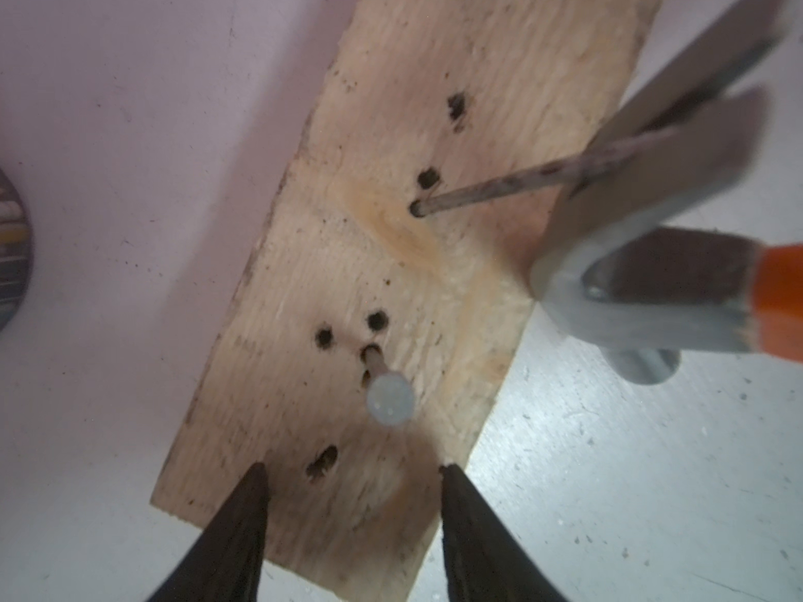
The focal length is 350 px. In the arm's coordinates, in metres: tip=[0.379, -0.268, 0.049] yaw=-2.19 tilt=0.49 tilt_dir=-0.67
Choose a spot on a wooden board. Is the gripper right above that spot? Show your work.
Wooden board: pixel (537, 52)
Spot straight below the gripper: (352, 474)
Offset right in the image ≈ 0.051 m
Offset up in the image ≈ 0.110 m
Image right, in the arm's axes = (cos(yaw), sin(yaw)) = (cos(-2.19), sin(-2.19)) = (-0.580, -0.814)
Image up, in the arm's axes = (-sin(yaw), cos(yaw)) = (0.814, -0.580)
Move = offset right × image right + offset up × image up = 0.051 × (-0.580, -0.814) + 0.110 × (0.814, -0.580) = (0.060, -0.105) m
Target = tip + move = (0.379, -0.268) + (0.060, -0.105) = (0.439, -0.373) m
Distance to move = √(0.060² + (-0.105)²) = 0.121 m
Lined up (within 0.02 m)? 0.121 ≥ 0.02, so no
